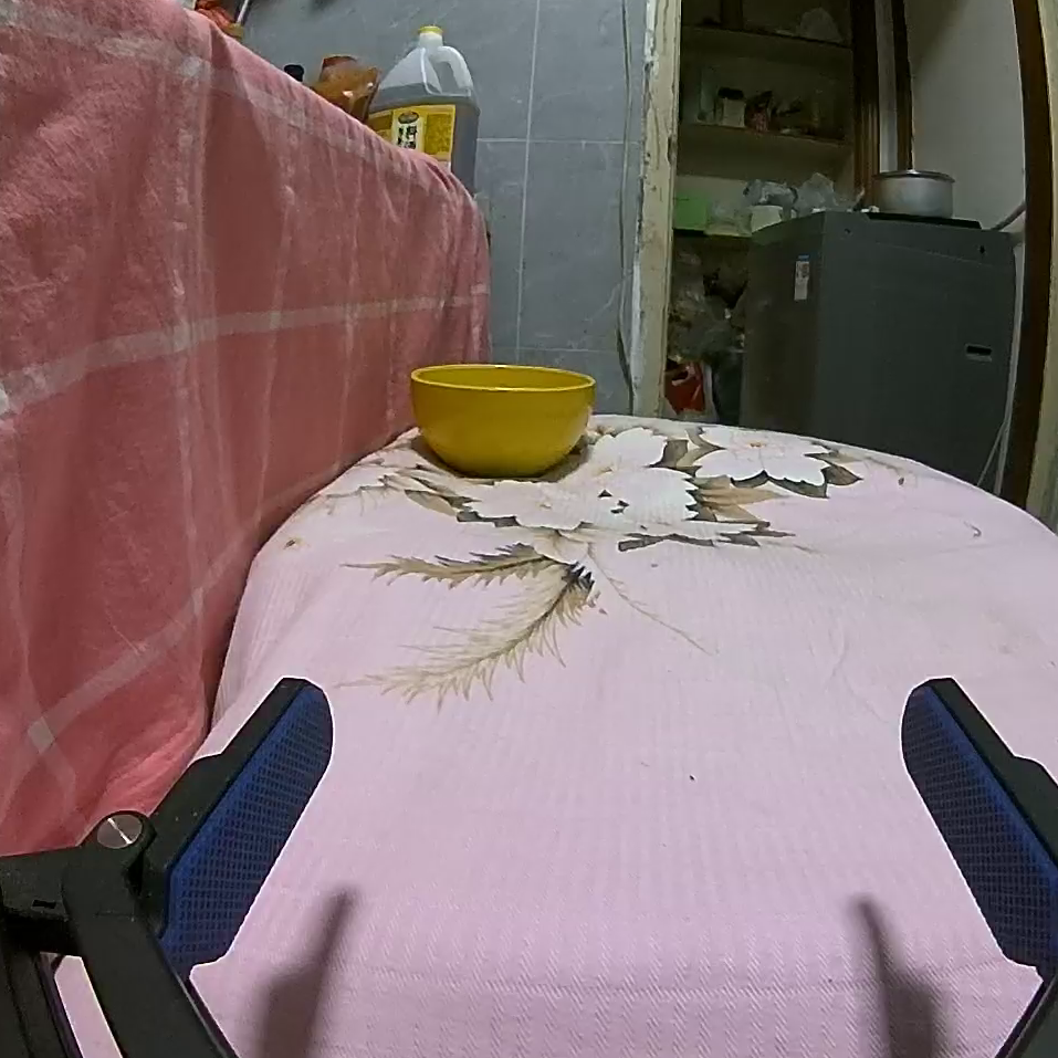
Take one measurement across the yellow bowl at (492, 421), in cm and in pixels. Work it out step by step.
Physical size ≈ 12.0 cm
Edges: (416, 420), (587, 420)
Size in the image = 587 - 416 = 171 px
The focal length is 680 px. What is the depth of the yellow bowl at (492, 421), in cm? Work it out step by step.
Depth = focal length × physical size / size in the image = 680 × 12.0 / 171 = 47.7 cm
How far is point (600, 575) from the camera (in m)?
0.291
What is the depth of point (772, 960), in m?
0.110
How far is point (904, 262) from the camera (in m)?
1.237
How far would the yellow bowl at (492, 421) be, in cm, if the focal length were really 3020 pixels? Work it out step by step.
Depth = focal length × physical size / size in the image = 3020 × 12.0 / 171 = 211.9 cm
